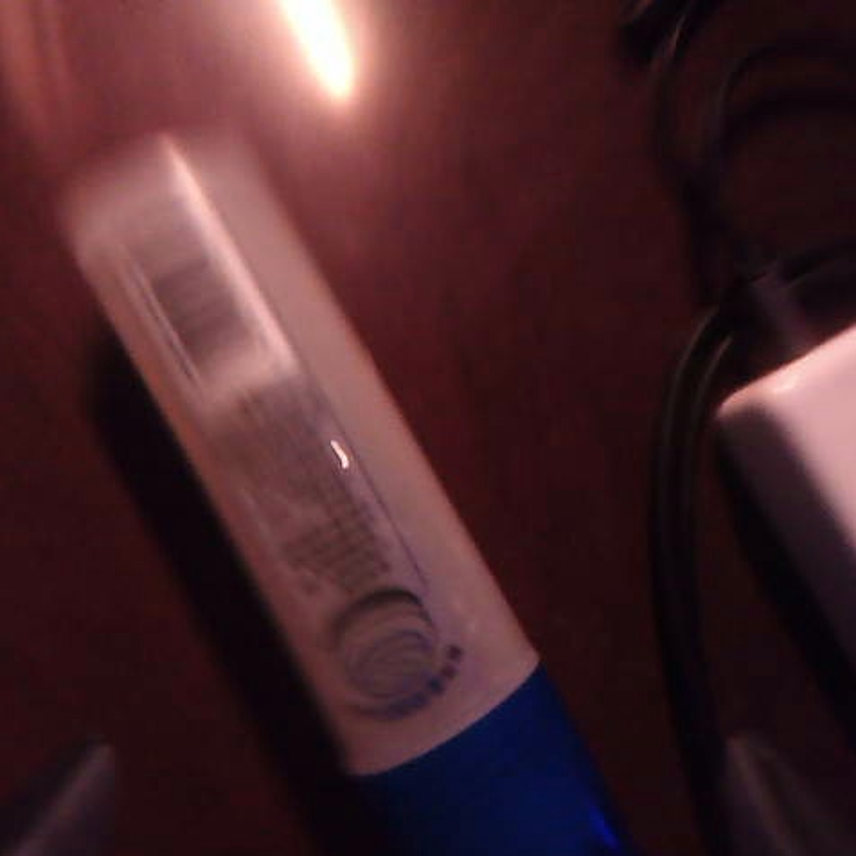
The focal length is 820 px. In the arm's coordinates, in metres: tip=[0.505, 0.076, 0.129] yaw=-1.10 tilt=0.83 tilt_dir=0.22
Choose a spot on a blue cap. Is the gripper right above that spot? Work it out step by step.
Blue cap: pixel (490, 775)
Going straight down, the gripper lands at: (380, 715)
Offset right in the image ≈ 0.018 m
Offset up in the image ≈ -0.009 m
Image right, in the arm's axes = (cos(yaw), sin(yaw)) = (cos(-1.10), sin(-1.10)) = (0.454, -0.891)
Image up, in the arm's axes = (-sin(yaw), cos(yaw)) = (0.891, 0.454)
Move = offset right × image right + offset up × image up = 0.018 × (0.454, -0.891) + (-0.009) × (0.891, 0.454) = (0.000, -0.020) m
Target = tip + move = (0.505, 0.076) + (0.000, -0.020) = (0.505, 0.056) m
Distance to move = √(0.000² + (-0.020)²) = 0.02000 m
Lined up (within 0.02 m)? 0.02000 ≥ 0.02, so no
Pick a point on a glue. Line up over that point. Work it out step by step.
Glue: pixel (294, 488)
Going straight down, the gripper lands at: (380, 715)
Offset right in the image ≈ -0.017 m
Offset up in the image ≈ 0.035 m
Image right, in the arm's axes = (cos(yaw), sin(yaw)) = (cos(-1.10), sin(-1.10)) = (0.454, -0.891)
Image up, in the arm's axes = (-sin(yaw), cos(yaw)) = (0.891, 0.454)
Move = offset right × image right + offset up × image up = -0.017 × (0.454, -0.891) + 0.035 × (0.891, 0.454) = (0.023, 0.031) m
Target = tip + move = (0.505, 0.076) + (0.023, 0.031) = (0.528, 0.107) m
Distance to move = √(0.023² + 0.031²) = 0.039 m
Lined up before moving (within 0.02 m)? 0.039 ≥ 0.02, so no
